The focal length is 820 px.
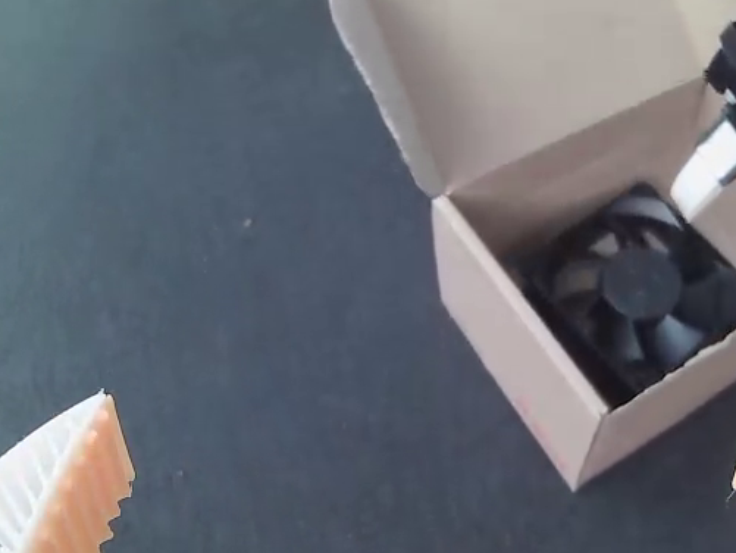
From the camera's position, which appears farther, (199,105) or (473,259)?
(199,105)

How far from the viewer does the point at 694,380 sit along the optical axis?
323mm

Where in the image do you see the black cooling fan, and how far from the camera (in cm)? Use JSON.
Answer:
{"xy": [638, 297], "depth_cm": 36.2}

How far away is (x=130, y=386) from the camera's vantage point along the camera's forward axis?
41.9 centimetres

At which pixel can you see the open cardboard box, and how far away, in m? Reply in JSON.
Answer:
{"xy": [520, 361], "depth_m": 0.347}

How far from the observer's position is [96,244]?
473 millimetres

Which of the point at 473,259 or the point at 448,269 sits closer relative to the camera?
the point at 473,259

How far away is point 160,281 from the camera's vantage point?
45.3 centimetres

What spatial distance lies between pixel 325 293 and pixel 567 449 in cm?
16.2

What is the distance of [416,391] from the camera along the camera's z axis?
0.40m

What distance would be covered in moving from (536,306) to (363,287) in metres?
0.09

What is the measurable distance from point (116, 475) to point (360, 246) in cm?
33.4

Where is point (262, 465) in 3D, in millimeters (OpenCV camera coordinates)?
(-53, 93, 389)

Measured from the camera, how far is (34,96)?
560mm

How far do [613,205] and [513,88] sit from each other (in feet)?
0.34

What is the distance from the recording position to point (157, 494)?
1.262 feet

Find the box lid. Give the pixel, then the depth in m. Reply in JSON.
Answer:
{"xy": [520, 50], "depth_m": 0.357}

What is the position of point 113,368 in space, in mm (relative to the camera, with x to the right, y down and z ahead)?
(-142, 50, 426)

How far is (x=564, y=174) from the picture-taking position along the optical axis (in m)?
0.39

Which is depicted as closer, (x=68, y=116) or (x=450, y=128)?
(x=450, y=128)
